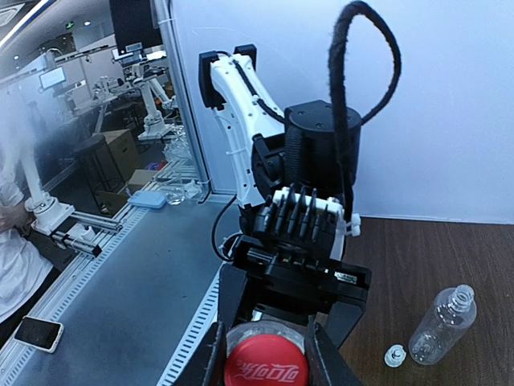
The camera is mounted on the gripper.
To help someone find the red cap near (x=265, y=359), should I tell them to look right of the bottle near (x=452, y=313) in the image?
no
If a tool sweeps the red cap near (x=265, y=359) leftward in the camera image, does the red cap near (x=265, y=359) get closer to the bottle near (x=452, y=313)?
no
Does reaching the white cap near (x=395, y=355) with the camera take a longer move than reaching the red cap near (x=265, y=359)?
yes
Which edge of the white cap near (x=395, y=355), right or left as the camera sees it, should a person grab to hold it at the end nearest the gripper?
left
